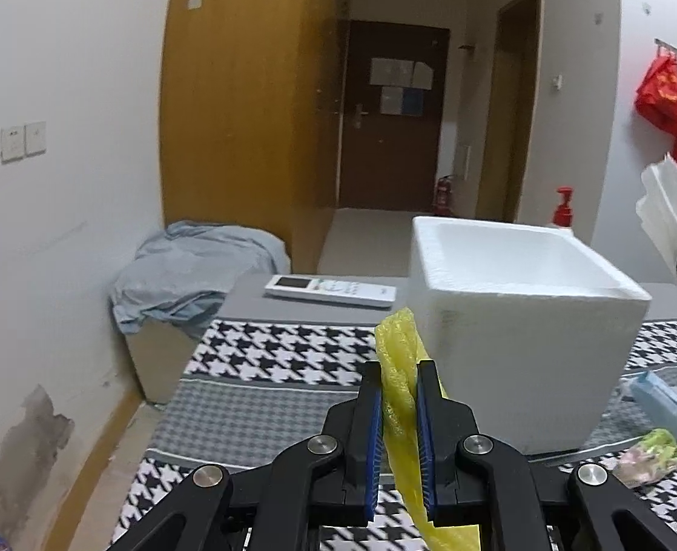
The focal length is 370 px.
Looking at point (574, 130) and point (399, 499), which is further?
point (574, 130)

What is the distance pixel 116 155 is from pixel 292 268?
34.39 inches

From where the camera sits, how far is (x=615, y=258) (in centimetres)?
133.2

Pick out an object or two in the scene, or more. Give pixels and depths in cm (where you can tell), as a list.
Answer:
- remote (332, 289): 54.6 cm
- blue face mask (662, 400): 24.6 cm
- green-pink packet (653, 457): 20.5 cm
- houndstooth table (286, 357): 42.1 cm
- open white foam box (522, 315): 21.7 cm
- yellow foam net sleeve (402, 357)

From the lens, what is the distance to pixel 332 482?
0.231 feet

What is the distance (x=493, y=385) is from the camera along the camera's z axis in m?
0.240

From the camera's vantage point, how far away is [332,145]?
3093 millimetres

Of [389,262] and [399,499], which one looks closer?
[399,499]

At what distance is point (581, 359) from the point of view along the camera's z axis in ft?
0.738

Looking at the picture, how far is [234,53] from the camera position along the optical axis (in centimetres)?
123.0

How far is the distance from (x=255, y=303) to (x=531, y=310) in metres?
0.406

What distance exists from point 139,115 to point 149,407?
110.8cm

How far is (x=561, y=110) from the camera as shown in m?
1.521

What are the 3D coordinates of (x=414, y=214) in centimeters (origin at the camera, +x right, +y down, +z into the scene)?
(80.3, -64.8, 388.5)

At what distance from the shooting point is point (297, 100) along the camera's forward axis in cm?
136.7

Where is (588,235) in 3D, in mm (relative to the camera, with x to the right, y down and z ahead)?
(1068, -176, 1337)

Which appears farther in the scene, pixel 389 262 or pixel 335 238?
pixel 335 238

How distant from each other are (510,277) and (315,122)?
1.801 m
